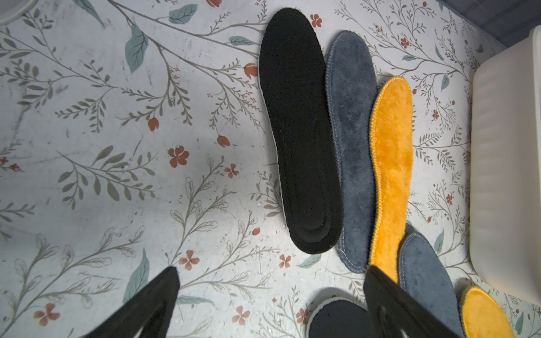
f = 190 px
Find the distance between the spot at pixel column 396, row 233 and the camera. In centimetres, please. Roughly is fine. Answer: Estimated at 21 cm.
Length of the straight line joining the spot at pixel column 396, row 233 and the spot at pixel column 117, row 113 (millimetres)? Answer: That's roughly 292 mm.
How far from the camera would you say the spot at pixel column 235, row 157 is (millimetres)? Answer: 176 mm from the camera.
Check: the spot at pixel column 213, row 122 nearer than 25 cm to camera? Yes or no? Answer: Yes
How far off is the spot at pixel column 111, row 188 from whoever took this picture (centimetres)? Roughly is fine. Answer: Roughly 14 cm from the viewpoint.
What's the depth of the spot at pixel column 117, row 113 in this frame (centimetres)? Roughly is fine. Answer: About 15 cm from the camera.
